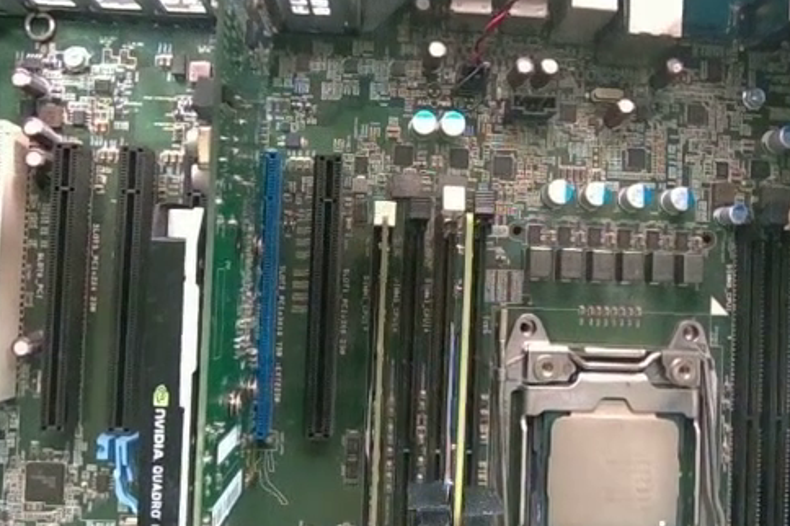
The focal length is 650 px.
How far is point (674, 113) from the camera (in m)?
0.22
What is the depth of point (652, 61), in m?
0.22
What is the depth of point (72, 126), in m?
0.21
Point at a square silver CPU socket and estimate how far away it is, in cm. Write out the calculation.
Pixel: (614, 464)
Endpoints: (547, 472), (681, 472)
Span in pixels = 681 - 547 = 134 px
True span: about 4.5 cm
Depth = focal length * true span / span in pixels = 650 * 4.5 / 134 = 21.8 cm
